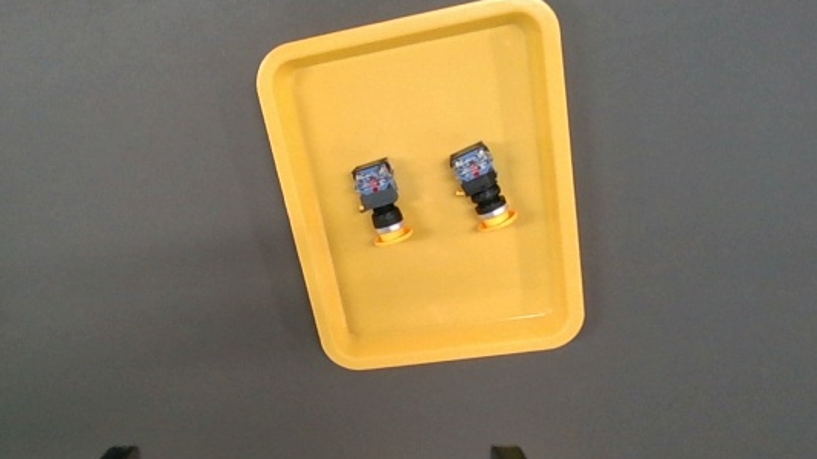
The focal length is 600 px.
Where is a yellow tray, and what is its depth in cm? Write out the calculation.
Pixel: (412, 88)
Edge pixels: (400, 18), (468, 357)
Size in the image = sqrt((468 - 400)^2 + (357 - 18)^2) = 346 px
Real size: about 33.4 cm
Depth = focal length * real size / size in the image = 600 * 33.4 / 346 = 57.9 cm
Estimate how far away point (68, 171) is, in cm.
63.3
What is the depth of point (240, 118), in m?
0.58
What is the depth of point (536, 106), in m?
0.53
